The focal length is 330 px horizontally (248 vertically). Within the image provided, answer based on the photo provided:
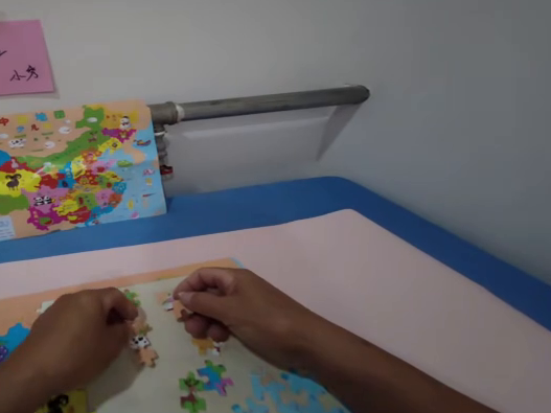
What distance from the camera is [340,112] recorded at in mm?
764

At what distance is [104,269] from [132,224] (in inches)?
5.17

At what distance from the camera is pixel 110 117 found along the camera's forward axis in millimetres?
449

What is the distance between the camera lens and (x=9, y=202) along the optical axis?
1.395 feet

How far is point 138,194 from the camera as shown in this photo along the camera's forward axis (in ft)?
1.767

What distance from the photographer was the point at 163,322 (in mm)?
397

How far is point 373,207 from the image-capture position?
661mm

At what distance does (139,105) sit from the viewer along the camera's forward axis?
0.464 meters

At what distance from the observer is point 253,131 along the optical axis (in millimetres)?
706

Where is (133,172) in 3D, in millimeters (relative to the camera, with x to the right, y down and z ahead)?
(-215, -65, 513)

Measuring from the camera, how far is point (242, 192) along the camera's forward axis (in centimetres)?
66.5

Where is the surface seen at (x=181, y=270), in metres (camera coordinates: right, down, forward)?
(-0.121, 0.119, 0.473)

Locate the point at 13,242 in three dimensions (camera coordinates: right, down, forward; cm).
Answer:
(-40.1, 9.8, 45.1)

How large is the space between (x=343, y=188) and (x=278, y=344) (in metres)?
0.432
